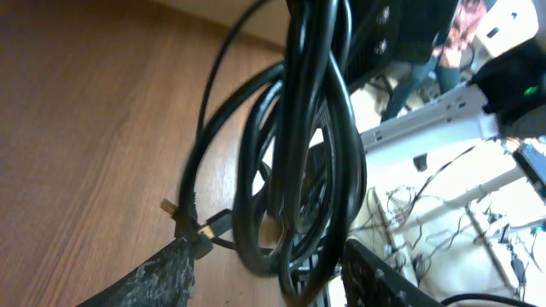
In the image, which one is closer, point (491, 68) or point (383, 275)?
point (383, 275)

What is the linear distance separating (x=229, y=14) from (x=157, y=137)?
481mm

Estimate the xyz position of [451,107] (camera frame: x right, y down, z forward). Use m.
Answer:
(0.224, -0.059, 0.345)

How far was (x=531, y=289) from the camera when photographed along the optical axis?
76.80 inches

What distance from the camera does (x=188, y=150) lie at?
1.750ft

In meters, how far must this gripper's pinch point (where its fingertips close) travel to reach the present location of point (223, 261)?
0.384

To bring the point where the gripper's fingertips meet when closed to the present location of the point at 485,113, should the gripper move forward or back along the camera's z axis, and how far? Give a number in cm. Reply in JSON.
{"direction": "forward", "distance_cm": 22.4}

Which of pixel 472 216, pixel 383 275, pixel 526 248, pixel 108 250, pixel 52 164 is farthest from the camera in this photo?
pixel 526 248

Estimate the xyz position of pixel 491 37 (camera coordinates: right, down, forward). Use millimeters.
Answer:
(2001, -1064, 2511)

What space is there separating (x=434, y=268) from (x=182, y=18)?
6.319ft

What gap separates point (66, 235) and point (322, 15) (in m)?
0.453

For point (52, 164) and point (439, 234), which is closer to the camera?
point (52, 164)

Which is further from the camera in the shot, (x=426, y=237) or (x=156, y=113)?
(x=426, y=237)

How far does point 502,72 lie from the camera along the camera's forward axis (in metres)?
0.317

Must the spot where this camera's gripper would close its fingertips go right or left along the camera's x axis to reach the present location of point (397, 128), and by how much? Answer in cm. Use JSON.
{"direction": "right", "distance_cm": 17.2}

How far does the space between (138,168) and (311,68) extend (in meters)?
0.467

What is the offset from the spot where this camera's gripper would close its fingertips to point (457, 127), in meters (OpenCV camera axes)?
(0.228, -0.066, 0.243)

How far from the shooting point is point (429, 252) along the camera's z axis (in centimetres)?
174.6

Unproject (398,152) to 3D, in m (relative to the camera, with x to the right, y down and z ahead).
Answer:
(0.174, -0.003, 0.384)

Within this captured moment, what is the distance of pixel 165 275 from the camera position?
0.068 metres

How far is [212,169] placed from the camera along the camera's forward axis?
0.531 metres

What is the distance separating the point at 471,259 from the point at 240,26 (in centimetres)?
212.6

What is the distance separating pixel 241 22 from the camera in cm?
82.7

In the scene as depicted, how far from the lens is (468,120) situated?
32.8 cm

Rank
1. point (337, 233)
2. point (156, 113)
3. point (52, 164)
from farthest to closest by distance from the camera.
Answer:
point (156, 113) > point (52, 164) > point (337, 233)

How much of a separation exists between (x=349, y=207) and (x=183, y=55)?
2.275 feet

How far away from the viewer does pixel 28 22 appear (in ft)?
1.821
